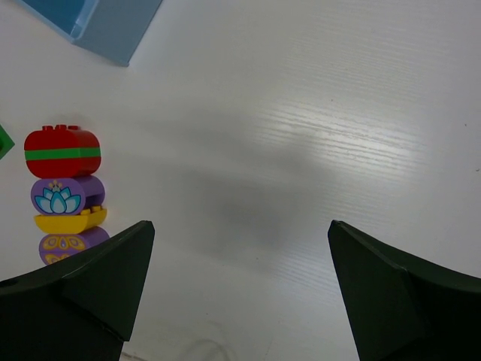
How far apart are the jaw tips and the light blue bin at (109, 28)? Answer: Approximately 0.209 m.
